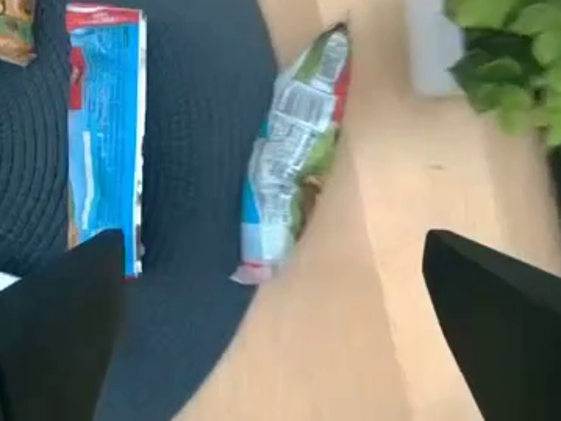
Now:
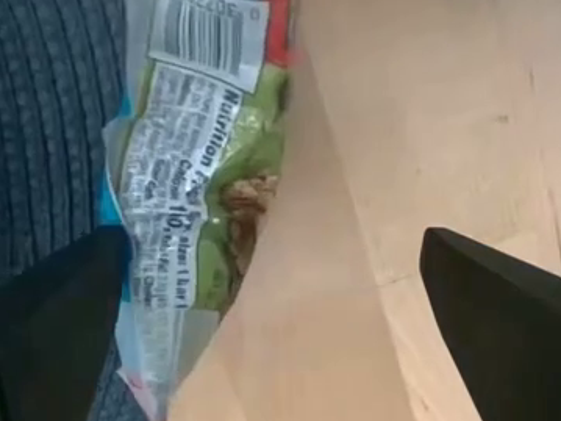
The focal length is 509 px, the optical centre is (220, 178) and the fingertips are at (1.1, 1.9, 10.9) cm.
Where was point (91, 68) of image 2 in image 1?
[238, 126]
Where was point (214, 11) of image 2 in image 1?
[311, 98]
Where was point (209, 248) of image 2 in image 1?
[295, 205]
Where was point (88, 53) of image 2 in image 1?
[235, 121]
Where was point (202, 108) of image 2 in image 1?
[297, 140]
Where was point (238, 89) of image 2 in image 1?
[316, 132]
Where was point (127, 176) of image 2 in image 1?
[261, 166]
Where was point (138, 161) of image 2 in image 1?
[266, 160]
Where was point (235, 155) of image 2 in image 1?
[310, 162]
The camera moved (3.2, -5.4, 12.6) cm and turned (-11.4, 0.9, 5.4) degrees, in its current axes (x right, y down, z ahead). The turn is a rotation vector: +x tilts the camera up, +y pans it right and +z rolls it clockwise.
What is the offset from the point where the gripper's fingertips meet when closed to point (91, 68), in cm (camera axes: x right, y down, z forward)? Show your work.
Match in image 1: (238, 126)
Lens distortion: small
With the camera's turn undone = (238, 126) rotated by (11.4, -0.9, -5.4) degrees = (220, 19)
Shift in x = 220 - 91 = 129 px
Pixels from centre = 220 - 220 = 0 px
Depth = (focal length * move right - pixels from centre * move ahead) / shift = (509 * 3.2 - 0 * 12.6) / 129 = (1628.8 - 0) / 129 = 1628.8 / 129 = 12.6 cm
Right of the camera = (x - centre x) * depth / focal length = (91 - 220) * 12.6 / 509 = -3.2 cm
Down from the camera = (y - centre y) * depth / focal length = (68 - 178) * 12.6 / 509 = -2.7 cm
Offset = (right, down, depth) - fingertips = (-3.2, -2.7, 12.6) - (1.1, 1.9, 10.9) = (-4.3, -4.6, 1.7) cm
Between the fingers? no
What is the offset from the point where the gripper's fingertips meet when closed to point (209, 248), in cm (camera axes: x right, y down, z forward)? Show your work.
Match in image 1: (295, 205)
Lens distortion: small
With the camera's turn undone = (295, 205) rotated by (11.4, -0.9, -5.4) degrees = (285, 96)
Shift in y = 96 - 248 = -152 px
Pixels from centre = 96 - 178 = -82 px
Depth = (focal length * move down - pixels from centre * move ahead) / shift = (509 * (-5.4) - (-82) * 12.6) / (-152) = (-2748.6 - (-1033.2)) / (-152) = -1715.4 / (-152) = 11.3 cm
Right of the camera = (x - centre x) * depth / focal length = (209 - 220) * 11.3 / 509 = -0.2 cm
Down from the camera = (y - centre y) * depth / focal length = (248 - 178) * 11.3 / 509 = 1.6 cm
Offset = (right, down, depth) - fingertips = (-0.2, 1.6, 11.3) - (1.1, 1.9, 10.9) = (-1.3, -0.3, 0.4) cm
Between the fingers? yes
